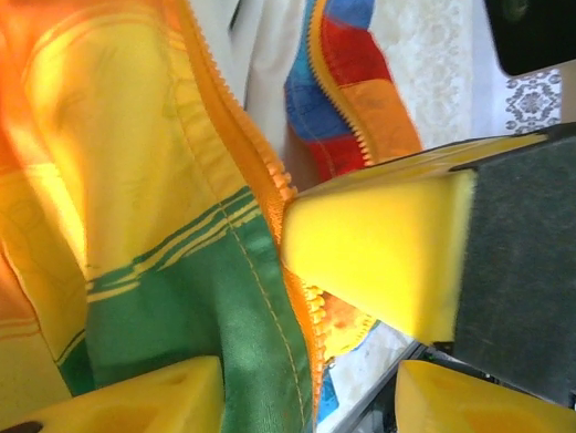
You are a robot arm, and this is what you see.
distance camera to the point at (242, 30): 18.5 centimeters
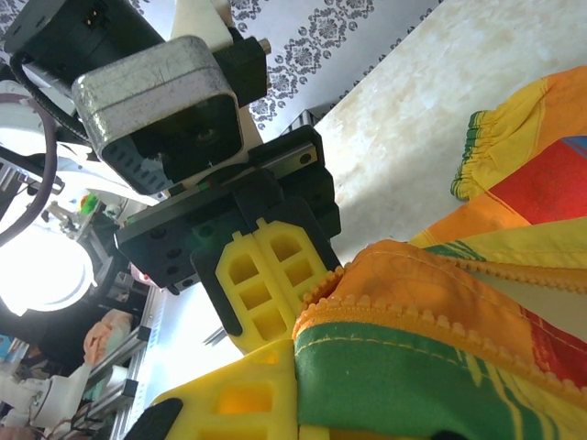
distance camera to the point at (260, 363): 7.7 centimeters
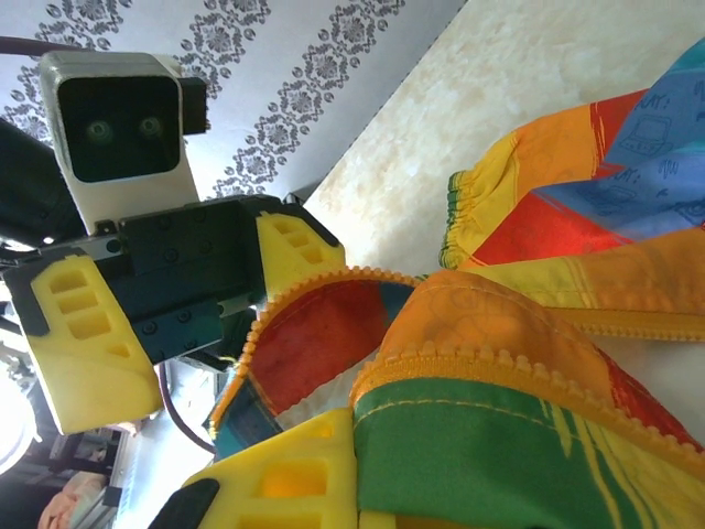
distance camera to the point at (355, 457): 7.0 centimeters
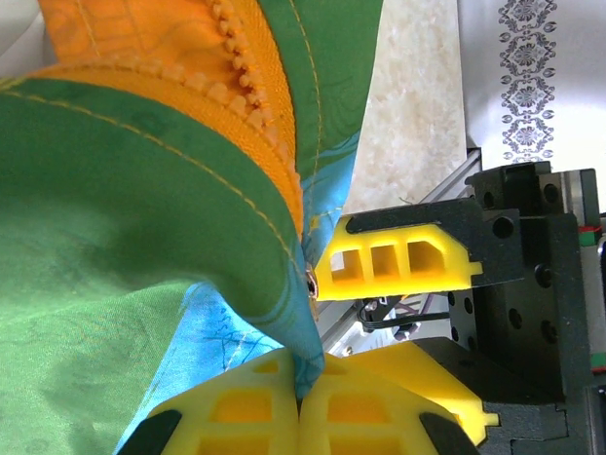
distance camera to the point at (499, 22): 55.8 centimeters
